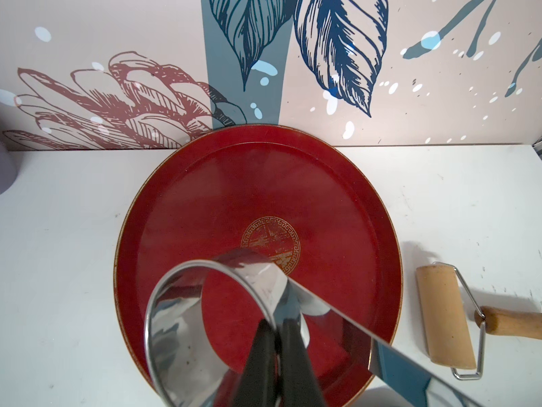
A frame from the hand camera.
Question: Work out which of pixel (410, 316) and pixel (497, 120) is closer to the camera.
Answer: Pixel (410, 316).

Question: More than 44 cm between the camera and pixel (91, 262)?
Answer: No.

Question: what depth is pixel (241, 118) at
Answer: 29.6 cm.

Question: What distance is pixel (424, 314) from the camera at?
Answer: 25.4 cm.

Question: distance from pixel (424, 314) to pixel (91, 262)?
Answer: 36.1 cm.

